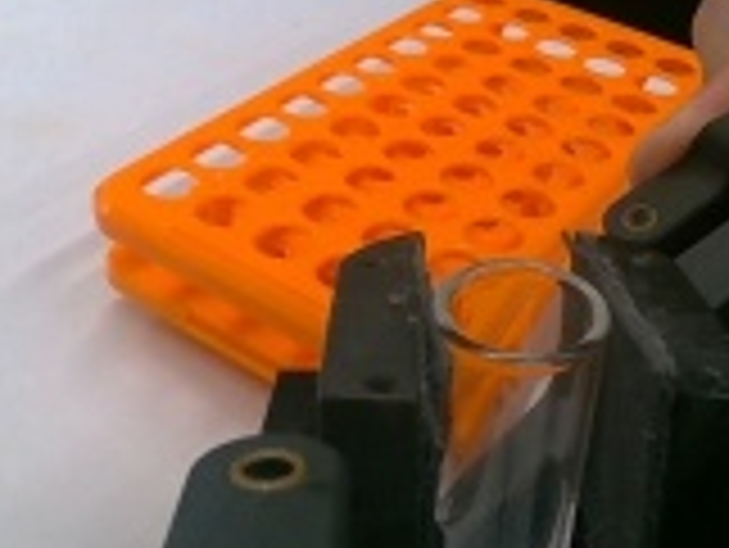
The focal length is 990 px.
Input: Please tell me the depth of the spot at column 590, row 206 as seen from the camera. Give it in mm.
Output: around 313mm
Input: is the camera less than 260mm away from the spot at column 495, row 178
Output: no
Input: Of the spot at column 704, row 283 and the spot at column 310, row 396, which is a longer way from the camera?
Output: the spot at column 704, row 283
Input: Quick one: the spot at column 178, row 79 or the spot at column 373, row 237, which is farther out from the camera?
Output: the spot at column 178, row 79
